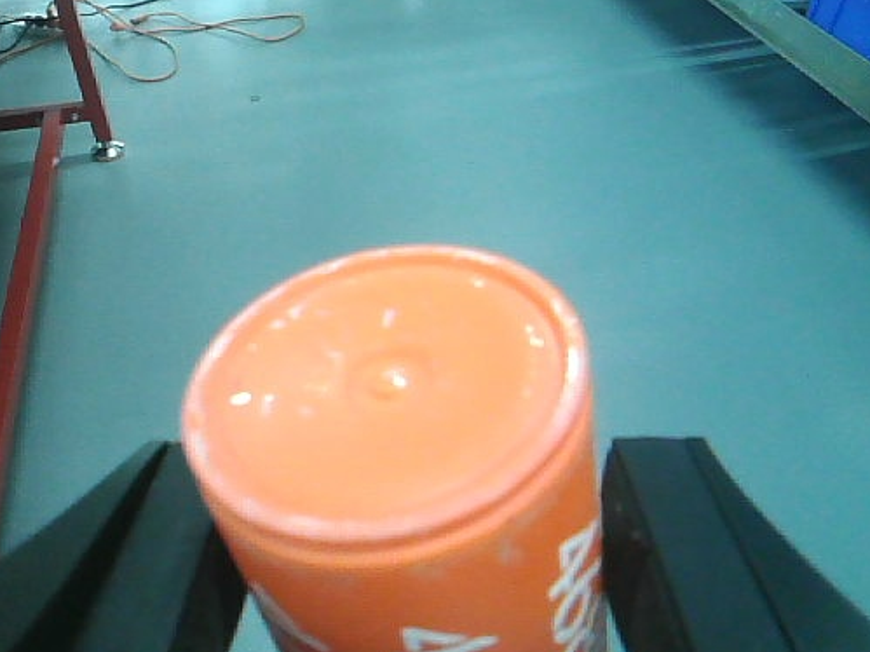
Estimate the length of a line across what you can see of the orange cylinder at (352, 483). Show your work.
Real span ~ 4.6 cm
Edges: (200, 492), (597, 470)
Span in the image = sqrt((597 - 200)**2 + (492 - 470)**2) = 398 px
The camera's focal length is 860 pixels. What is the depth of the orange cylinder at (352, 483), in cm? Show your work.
Distance from the camera = focal length * real span / span in the image = 860 * 4.6 / 398 = 9.9 cm
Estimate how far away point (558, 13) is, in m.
2.619
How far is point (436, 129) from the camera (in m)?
2.152
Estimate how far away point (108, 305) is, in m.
1.695
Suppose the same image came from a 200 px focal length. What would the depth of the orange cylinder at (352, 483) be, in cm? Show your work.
Distance from the camera = focal length * real span / span in the image = 200 * 4.6 / 398 = 2.3 cm
